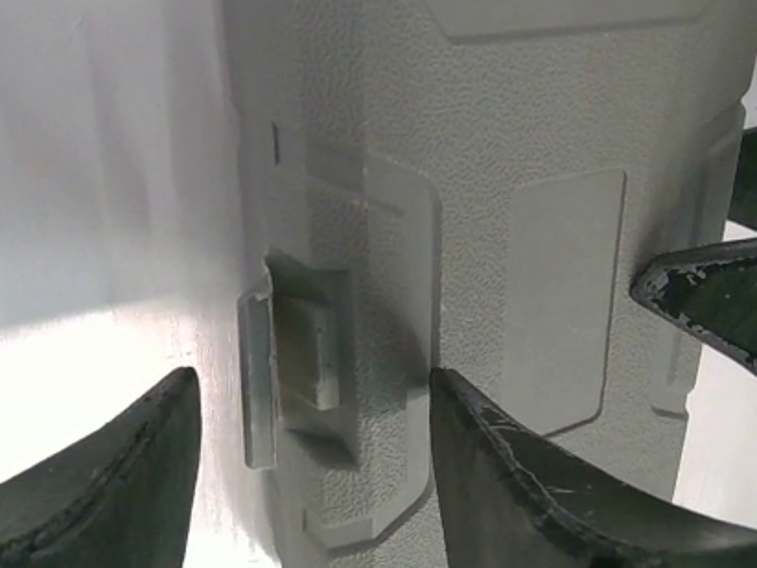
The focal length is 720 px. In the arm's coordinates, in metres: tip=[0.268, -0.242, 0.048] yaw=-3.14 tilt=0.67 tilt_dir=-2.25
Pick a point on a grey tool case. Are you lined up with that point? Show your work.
Grey tool case: pixel (492, 54)
Going straight down, the gripper lands at: (313, 389)
Gap right in the image ~ 0.031 m
Gap up in the image ~ 0.066 m
Image right, in the arm's axes = (cos(yaw), sin(yaw)) = (cos(-3.14), sin(-3.14)) = (-1.000, -0.002)
Image up, in the arm's axes = (-sin(yaw), cos(yaw)) = (0.002, -1.000)
Move = gap right * image right + gap up * image up = 0.031 * (-1.000, -0.002) + 0.066 * (0.002, -1.000) = (-0.031, -0.066) m
New position = tip + move = (0.268, -0.242) + (-0.031, -0.066) = (0.237, -0.308) m
Distance to move = sqrt((-0.031)**2 + (-0.066)**2) = 0.073 m
Lined up (within 0.02 m)? 0.073 >= 0.02, so no
